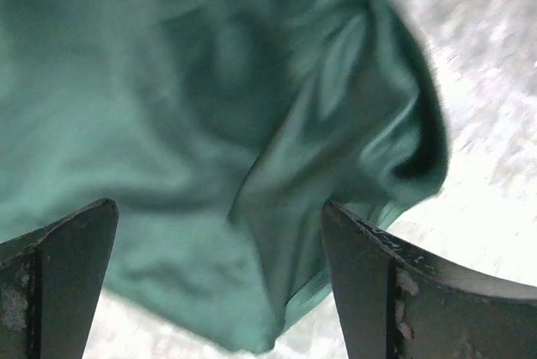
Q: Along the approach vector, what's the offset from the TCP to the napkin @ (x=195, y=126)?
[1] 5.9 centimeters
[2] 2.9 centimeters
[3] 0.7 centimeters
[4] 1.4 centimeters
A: 1
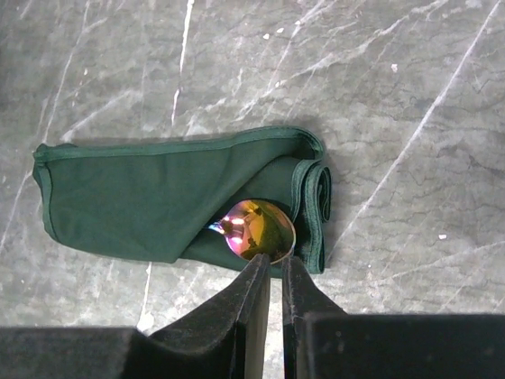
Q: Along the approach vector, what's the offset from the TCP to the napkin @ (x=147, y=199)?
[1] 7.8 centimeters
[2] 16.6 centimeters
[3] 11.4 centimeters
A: 3
